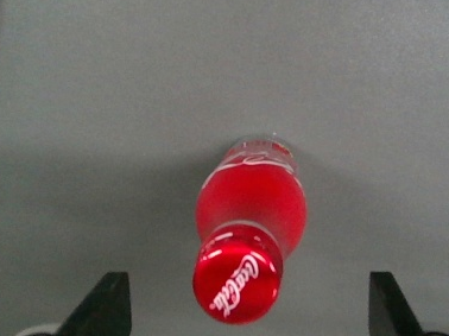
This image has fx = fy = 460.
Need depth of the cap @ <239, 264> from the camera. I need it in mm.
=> 137
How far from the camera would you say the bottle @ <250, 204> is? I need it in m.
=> 0.177
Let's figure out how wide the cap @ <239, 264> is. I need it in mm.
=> 26
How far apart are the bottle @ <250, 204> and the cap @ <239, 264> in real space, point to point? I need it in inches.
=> 1.6
